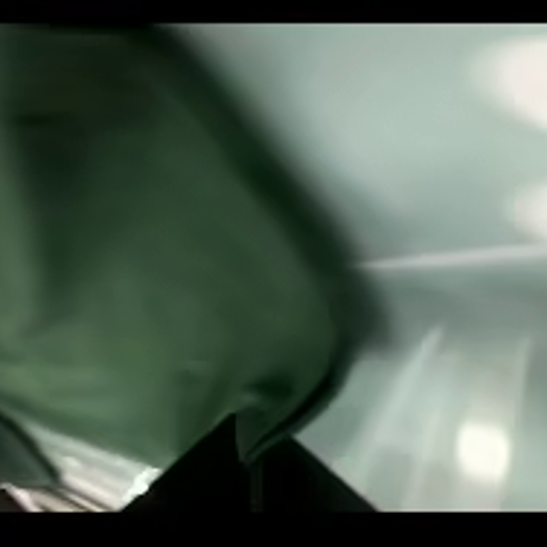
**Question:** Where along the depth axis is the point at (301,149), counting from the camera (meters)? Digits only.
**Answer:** 0.139

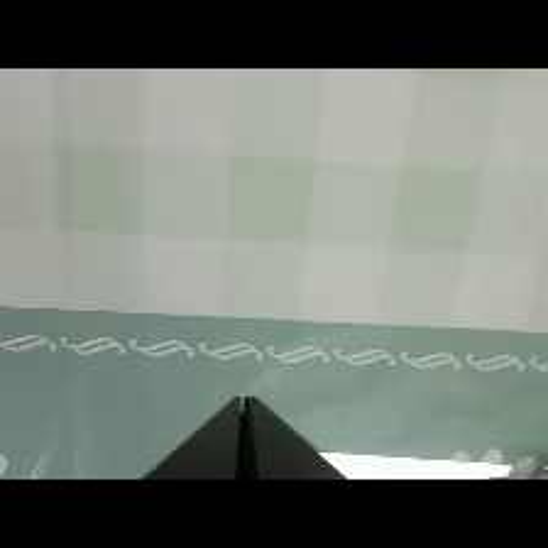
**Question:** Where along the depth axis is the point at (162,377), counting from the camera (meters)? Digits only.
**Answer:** 0.304

